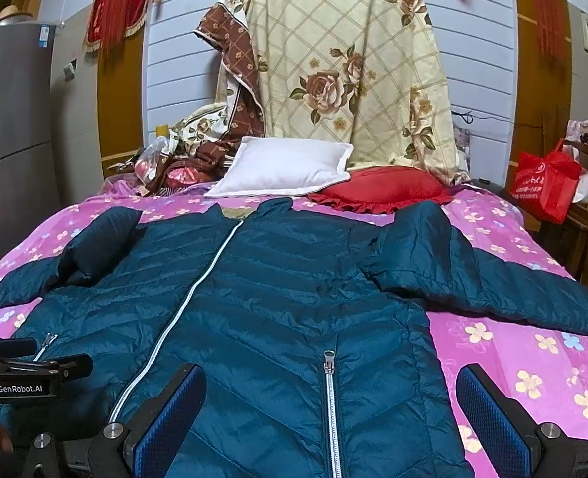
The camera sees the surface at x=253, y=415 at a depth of 20.0 centimeters.
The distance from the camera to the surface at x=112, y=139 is 136.8 centimeters.
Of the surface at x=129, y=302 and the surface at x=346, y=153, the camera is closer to the surface at x=129, y=302.
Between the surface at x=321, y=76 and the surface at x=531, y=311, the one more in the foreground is the surface at x=531, y=311.
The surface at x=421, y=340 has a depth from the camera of 26.9 centimeters.
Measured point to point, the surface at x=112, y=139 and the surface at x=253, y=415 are 167.7 centimeters apart.
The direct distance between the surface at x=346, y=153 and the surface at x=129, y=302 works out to 92.7 centimeters.
